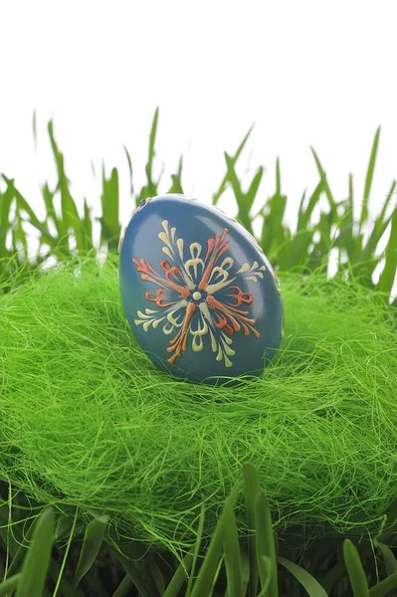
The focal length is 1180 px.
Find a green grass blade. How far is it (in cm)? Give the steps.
Position in the image: (66, 194)
Edges: (50, 120), (80, 250)
Size in the image = sqrt((80 - 50)^2 + (250 - 120)^2) = 133 px
Actual size ≈ 4.8 cm
Distance from the camera = focal length * actual size / size in the image = 1180 * 4.8 / 133 = 42.6 cm
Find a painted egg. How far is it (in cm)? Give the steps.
Position in the image: (199, 291)
Edges: (143, 201), (255, 374)
Size in the image = sqrt((255 - 143)^2 + (374 - 201)^2) = 206 px
Actual size ≈ 5.6 cm
Distance from the camera = focal length * actual size / size in the image = 1180 * 5.6 / 206 = 32.1 cm
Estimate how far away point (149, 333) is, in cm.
32.3
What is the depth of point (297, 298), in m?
0.38
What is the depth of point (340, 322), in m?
0.36
